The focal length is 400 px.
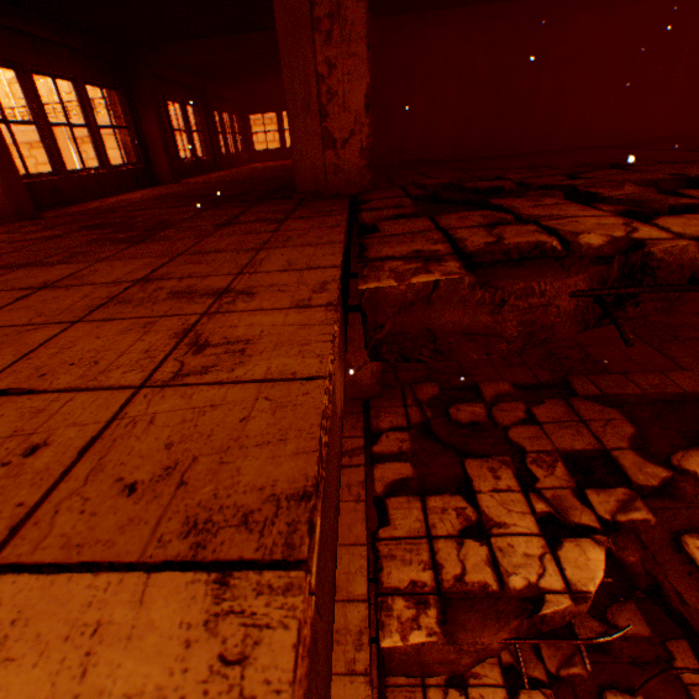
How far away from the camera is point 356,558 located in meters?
3.82

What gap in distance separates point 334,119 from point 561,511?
489 cm

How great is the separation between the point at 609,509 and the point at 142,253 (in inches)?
194

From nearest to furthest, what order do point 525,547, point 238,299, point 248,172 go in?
point 238,299, point 525,547, point 248,172

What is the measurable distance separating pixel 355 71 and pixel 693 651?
614cm

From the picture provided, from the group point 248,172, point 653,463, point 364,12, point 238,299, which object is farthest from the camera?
point 248,172

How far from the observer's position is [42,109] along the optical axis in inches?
244

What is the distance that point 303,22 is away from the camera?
412cm

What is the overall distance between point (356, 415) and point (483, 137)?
710cm

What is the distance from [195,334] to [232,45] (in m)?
9.42

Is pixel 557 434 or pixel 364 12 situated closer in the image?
pixel 364 12

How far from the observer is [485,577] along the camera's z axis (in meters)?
3.57

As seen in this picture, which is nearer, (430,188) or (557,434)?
(430,188)

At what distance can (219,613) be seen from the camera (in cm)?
55

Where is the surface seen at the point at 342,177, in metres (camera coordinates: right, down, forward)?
(-0.09, -2.06, 4.78)

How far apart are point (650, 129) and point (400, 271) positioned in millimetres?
10360

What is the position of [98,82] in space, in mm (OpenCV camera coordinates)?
(-4926, -5217, 7692)

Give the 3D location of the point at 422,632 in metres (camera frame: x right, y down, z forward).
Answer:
(0.60, 2.33, 3.20)

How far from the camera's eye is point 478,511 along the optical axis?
13.9ft

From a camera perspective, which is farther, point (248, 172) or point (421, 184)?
point (248, 172)

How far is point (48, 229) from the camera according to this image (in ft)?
14.1

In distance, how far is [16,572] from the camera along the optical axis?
2.05ft

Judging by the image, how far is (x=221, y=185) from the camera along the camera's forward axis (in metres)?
7.95
